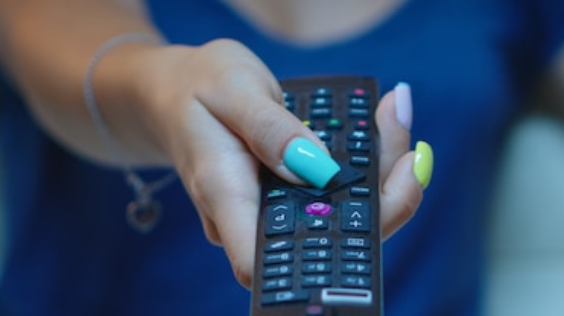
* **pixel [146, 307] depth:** 846 millimetres
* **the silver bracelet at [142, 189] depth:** 744 millimetres
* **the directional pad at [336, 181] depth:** 610 millimetres
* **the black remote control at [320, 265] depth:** 590 millimetres
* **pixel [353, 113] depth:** 638 millimetres
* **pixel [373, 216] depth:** 603 millimetres
